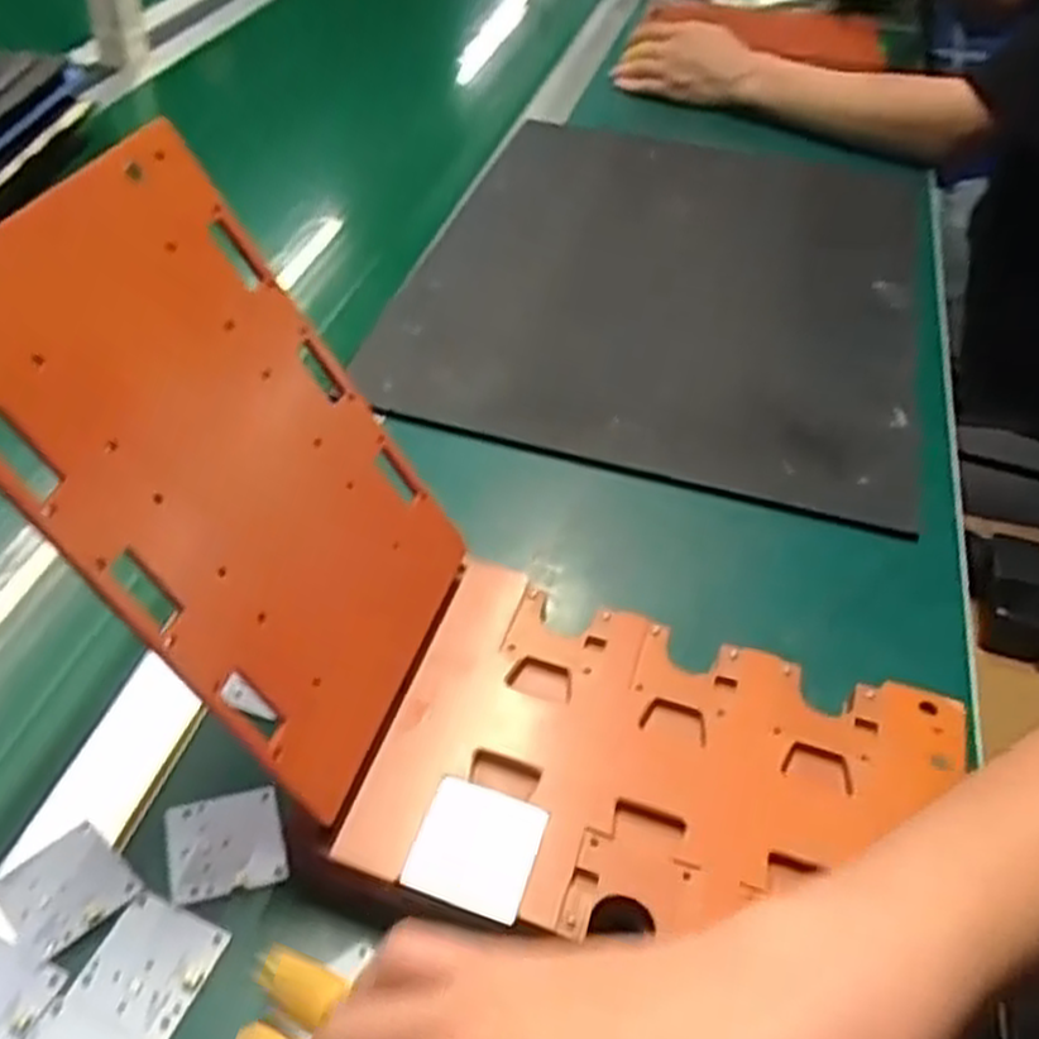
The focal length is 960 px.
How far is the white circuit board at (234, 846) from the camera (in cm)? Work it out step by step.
Opposite edges: (166, 863), (283, 837)
Real span ≈ 5.1 cm
Span in the image = sqrt((283 - 166)^2 + (863 - 837)^2) = 120 px
Distance from the camera = focal length * real span / span in the image = 960 * 5.1 / 120 = 40.8 cm
